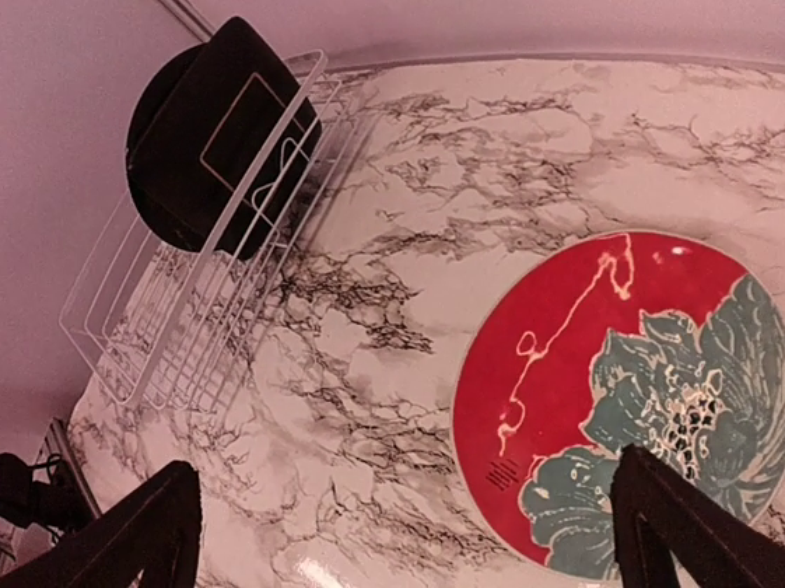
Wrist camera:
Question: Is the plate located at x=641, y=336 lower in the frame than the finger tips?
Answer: no

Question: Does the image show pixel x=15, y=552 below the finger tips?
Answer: yes

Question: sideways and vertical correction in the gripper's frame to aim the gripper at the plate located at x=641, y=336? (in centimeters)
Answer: 14.9cm to the right and 7.8cm down

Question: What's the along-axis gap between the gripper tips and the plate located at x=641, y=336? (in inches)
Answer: roughly 6.1in

